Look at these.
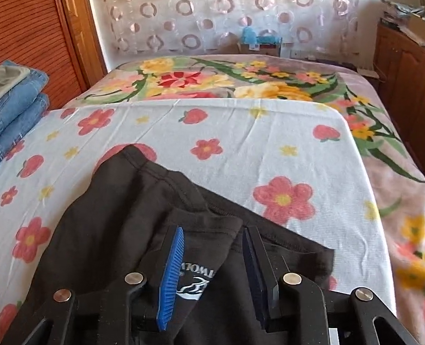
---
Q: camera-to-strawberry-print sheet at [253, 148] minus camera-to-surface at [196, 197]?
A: 6.4 cm.
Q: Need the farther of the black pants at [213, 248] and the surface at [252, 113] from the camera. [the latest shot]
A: The surface at [252, 113].
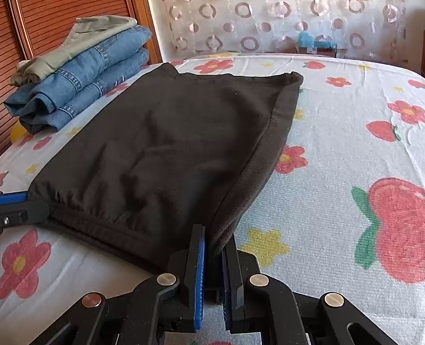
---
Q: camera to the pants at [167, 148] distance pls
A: 20.5 cm.
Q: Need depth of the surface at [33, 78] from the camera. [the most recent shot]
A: 26.5 cm.
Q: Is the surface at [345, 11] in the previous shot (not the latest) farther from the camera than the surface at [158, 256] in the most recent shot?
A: Yes.
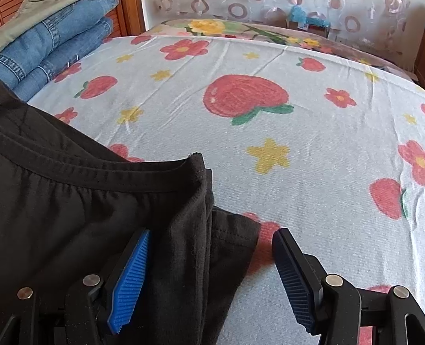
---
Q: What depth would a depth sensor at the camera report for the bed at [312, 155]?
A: 15.8 cm.
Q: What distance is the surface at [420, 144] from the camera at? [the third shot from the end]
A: 101.8 cm.
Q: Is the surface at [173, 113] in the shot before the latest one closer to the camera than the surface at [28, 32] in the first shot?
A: Yes.
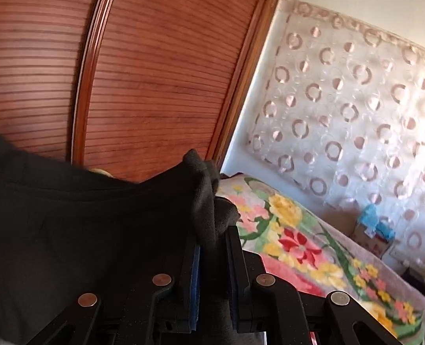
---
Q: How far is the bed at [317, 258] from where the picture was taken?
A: 87.3 cm.
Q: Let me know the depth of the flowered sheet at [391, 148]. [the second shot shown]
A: 16.1 cm.
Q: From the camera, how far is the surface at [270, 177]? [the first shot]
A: 24.5 cm.
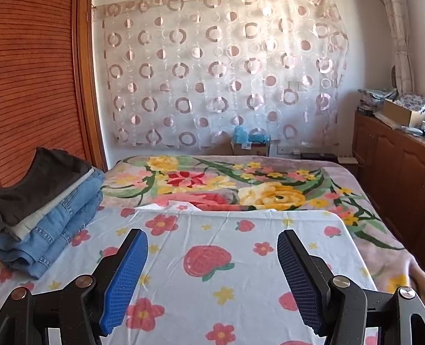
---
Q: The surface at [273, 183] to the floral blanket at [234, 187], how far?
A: 19.6 cm.
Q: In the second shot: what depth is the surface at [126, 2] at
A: 100.4 cm.
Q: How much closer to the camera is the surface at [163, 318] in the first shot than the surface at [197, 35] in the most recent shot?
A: 170.9 cm.
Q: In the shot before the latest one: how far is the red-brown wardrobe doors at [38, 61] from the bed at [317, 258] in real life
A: 116.4 cm.
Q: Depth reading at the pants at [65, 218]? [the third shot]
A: 12.6 cm.
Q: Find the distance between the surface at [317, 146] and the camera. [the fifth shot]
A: 194.8 cm.
